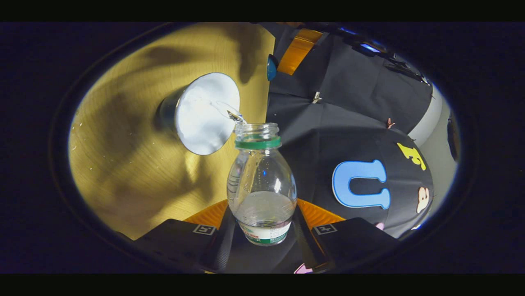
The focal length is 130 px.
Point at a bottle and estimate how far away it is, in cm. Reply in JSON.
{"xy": [261, 192], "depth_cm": 8.8}
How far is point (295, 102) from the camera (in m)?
0.615
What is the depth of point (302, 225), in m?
0.081
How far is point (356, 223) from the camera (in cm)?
6.2
